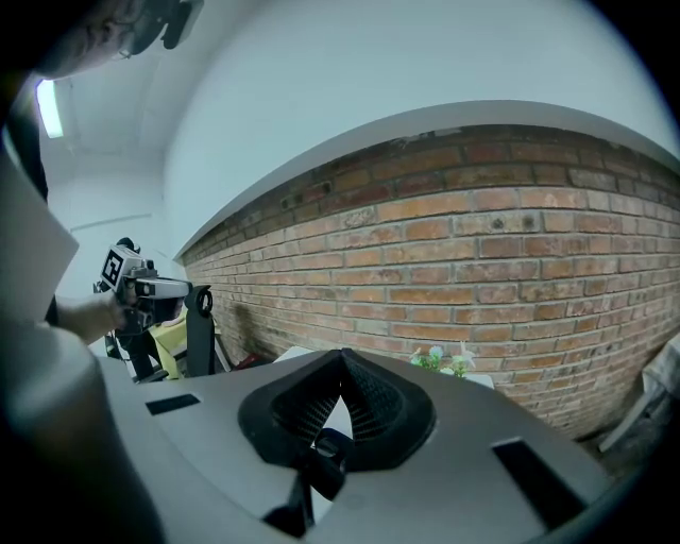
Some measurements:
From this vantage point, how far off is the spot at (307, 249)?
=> 0.57 m
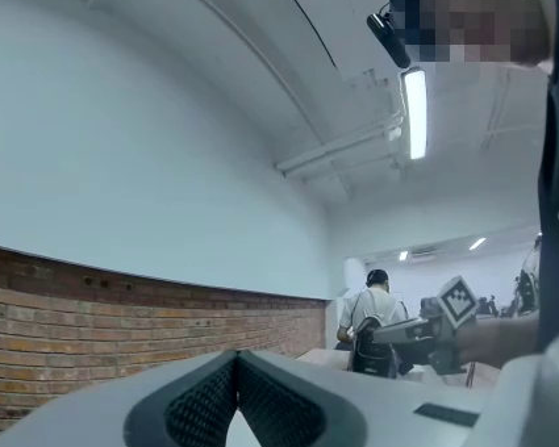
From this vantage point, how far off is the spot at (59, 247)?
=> 0.42 m
